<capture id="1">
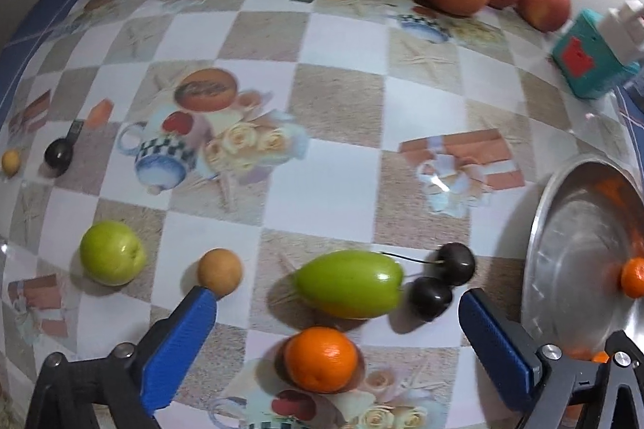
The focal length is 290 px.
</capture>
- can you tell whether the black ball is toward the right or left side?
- Right.
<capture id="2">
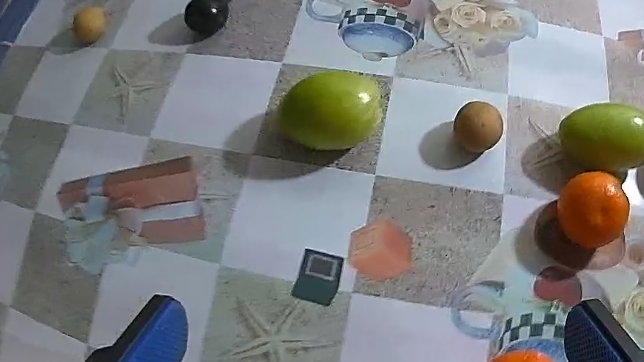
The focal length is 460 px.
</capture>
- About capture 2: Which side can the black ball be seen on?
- Left.
